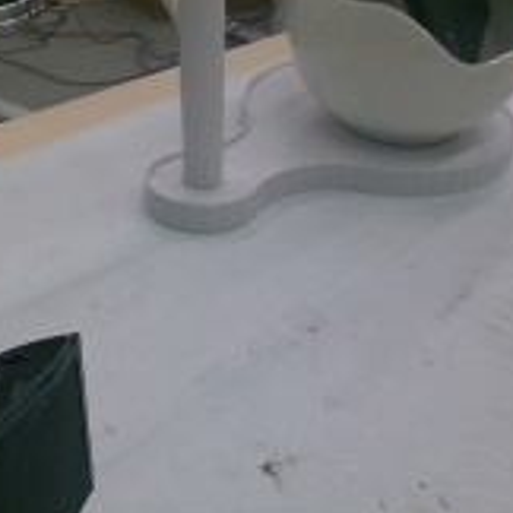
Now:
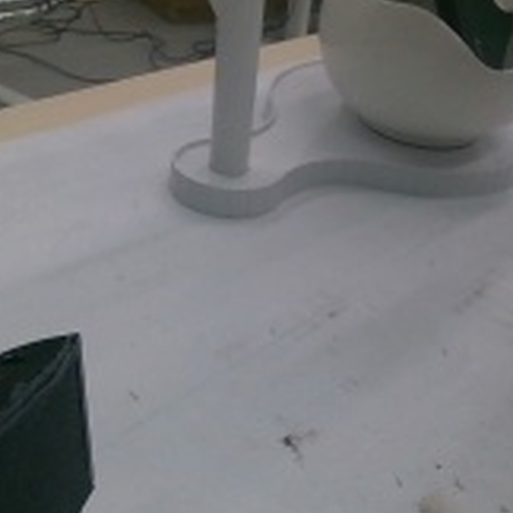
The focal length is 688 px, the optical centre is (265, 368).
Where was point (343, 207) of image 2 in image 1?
[322, 214]
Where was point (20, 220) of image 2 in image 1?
out of view
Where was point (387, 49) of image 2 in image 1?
[357, 49]
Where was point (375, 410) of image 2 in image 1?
[357, 429]
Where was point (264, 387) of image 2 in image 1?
[243, 412]
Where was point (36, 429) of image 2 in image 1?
on the gripper
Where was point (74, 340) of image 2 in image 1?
on the gripper
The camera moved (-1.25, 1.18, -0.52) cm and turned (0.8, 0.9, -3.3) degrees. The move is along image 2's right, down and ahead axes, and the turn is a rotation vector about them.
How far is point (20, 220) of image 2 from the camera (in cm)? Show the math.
In image 1: out of view, so can't triangulate
Estimated depth ≈ 31.7 cm
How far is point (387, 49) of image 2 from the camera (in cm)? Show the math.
In image 1: (357, 49)
Lens distortion: small
Without the rotation = (357, 49) rotated by (-0.8, -0.9, 3.3) degrees = (363, 67)
Disparity in x = 363 - 387 = -24 px
Pixels from centre = 363 - 265 = 98 px
Depth = (focal length · move right - pixels from centre · move ahead) / disparity = (688 · (-1.25) - 98 · (-0.52)) / (-24) = (-860 - (-50.96)) / (-24) = -809.04 / (-24) = 33.7 cm
